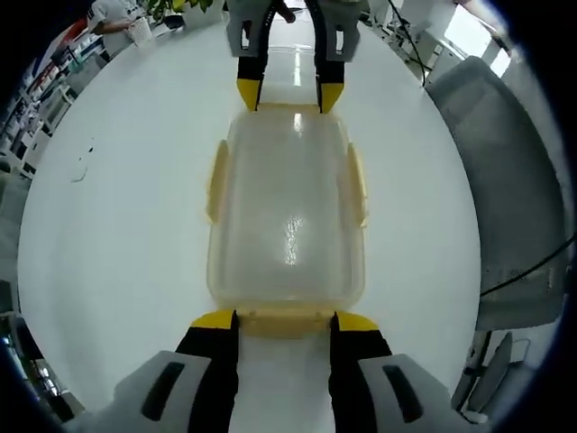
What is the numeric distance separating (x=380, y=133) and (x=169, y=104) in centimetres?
27.5

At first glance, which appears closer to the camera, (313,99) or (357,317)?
(357,317)

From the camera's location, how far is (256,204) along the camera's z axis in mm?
136

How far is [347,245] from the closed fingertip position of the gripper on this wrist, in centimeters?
5.9

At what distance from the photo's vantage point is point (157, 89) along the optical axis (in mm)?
201

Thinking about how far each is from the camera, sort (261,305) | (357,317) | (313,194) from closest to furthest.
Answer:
(357,317)
(261,305)
(313,194)

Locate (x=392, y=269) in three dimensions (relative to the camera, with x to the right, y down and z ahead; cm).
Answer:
(9.1, 3.9, 14.1)

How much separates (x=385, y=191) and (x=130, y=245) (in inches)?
9.80

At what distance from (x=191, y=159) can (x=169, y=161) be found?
2.8 centimetres

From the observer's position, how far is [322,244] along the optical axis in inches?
5.08

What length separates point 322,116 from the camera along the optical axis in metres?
0.17

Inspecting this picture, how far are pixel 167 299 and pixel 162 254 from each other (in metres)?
0.04

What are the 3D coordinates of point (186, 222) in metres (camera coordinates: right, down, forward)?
(-0.083, -0.001, 0.146)

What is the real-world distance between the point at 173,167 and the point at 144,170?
0.04 meters

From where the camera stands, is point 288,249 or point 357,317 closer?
point 357,317

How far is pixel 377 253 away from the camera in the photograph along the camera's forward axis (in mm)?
144

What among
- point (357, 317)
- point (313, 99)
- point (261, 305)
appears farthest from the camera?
point (313, 99)

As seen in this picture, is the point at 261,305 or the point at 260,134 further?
the point at 260,134

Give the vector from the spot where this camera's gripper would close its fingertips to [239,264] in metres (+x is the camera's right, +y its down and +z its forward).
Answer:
(-0.028, -0.023, 0.000)

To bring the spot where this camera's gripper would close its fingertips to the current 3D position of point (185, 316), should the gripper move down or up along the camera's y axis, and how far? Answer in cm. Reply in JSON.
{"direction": "down", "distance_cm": 2.4}

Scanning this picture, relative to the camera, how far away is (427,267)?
0.463 ft

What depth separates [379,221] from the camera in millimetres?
151

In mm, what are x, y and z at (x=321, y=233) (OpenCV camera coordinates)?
(25, 7, 131)

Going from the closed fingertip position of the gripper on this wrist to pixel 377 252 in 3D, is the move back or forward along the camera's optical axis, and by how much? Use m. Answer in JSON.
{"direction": "forward", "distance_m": 0.020}

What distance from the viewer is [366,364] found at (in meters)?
0.05

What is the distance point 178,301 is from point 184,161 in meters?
0.13

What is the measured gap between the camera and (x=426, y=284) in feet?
0.45
